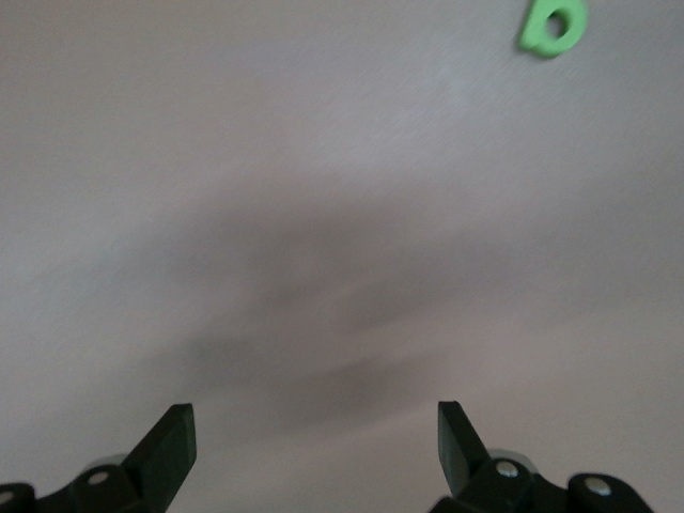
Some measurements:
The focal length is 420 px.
[INFO] the small green letter lateral displacement: 10.5 centimetres right
[INFO] up/down move to align with the small green letter (tool frame): 15.4 centimetres up
